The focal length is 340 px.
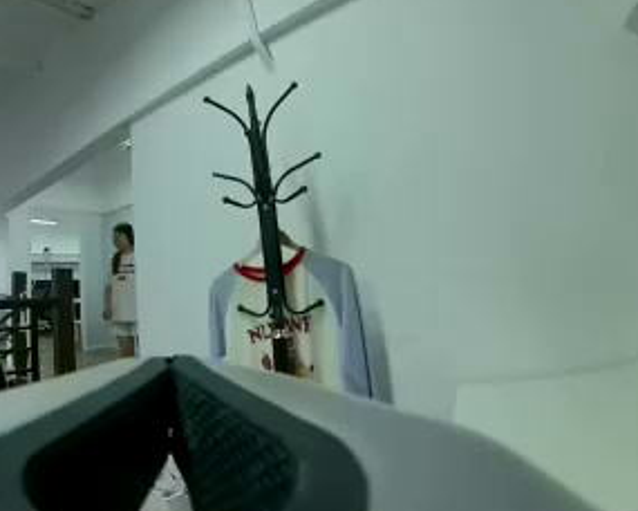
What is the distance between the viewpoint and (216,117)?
149.2 centimetres

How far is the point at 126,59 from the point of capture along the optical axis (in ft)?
5.641

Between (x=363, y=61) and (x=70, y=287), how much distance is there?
2.821 metres

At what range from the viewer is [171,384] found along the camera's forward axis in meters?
0.102

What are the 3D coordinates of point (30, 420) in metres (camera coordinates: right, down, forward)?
(-0.062, 0.044, 0.058)

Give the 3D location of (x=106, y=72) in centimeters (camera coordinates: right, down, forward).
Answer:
(-142.8, -129.8, 182.6)

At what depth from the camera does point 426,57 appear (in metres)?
1.093

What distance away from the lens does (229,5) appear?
1359 mm

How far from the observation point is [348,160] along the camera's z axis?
48.53 inches

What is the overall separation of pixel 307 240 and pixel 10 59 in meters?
3.660

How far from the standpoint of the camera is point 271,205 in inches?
39.86

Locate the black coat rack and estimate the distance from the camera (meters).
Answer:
[263,218], 1.009 meters

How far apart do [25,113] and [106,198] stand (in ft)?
7.286

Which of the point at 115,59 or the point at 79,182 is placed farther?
the point at 79,182

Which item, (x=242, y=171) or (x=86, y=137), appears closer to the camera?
(x=242, y=171)

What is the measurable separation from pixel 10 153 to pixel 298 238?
393.0 cm

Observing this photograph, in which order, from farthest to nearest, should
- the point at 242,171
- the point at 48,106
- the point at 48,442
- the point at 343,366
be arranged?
the point at 48,106 > the point at 242,171 > the point at 343,366 > the point at 48,442

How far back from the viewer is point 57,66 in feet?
7.182
